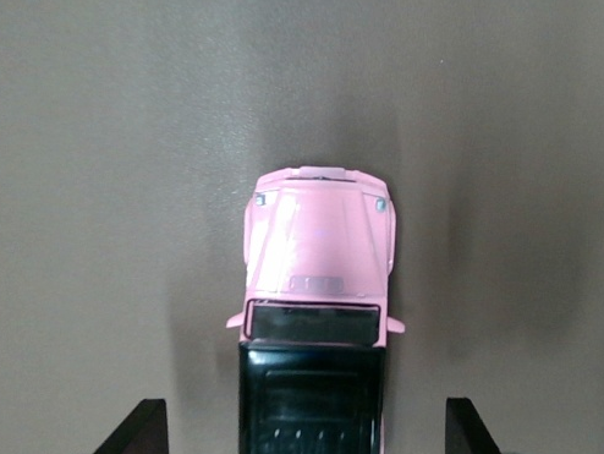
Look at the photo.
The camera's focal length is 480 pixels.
The point at (405, 410) is how far from the point at (561, 372) (m)?

0.064

What's the camera's distance to the point at (561, 372) (m)?

0.179

I need the actual distance from the point at (338, 27) to the point at (226, 428), not the on-screen one. Report lengths in m.

0.161

